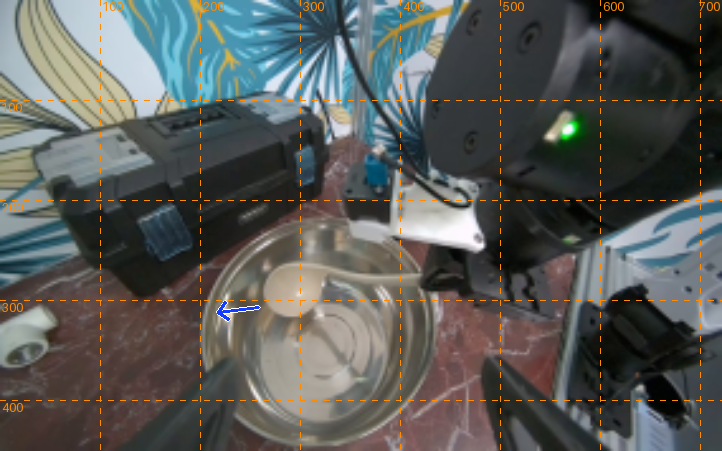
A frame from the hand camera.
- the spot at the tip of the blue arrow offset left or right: Left by 15.9 centimeters
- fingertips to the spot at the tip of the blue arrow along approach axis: 14.8 centimeters
